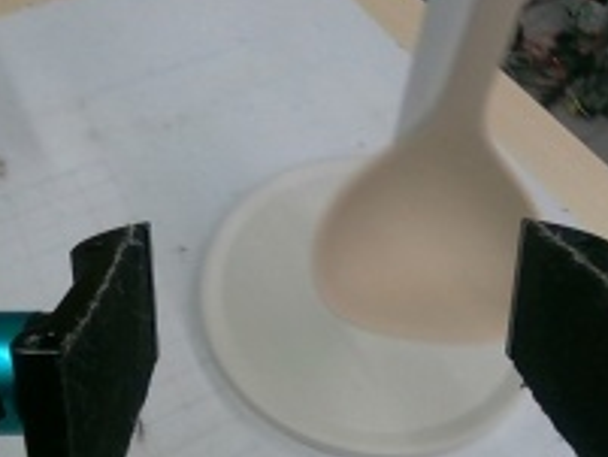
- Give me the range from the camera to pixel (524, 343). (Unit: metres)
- 0.103 metres
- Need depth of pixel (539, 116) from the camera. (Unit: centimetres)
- 53.8 centimetres
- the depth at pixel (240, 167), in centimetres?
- 46.1 centimetres
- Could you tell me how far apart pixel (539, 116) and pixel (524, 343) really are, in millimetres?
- 474 millimetres
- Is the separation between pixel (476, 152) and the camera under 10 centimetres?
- nope
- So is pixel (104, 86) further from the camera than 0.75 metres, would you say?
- nope
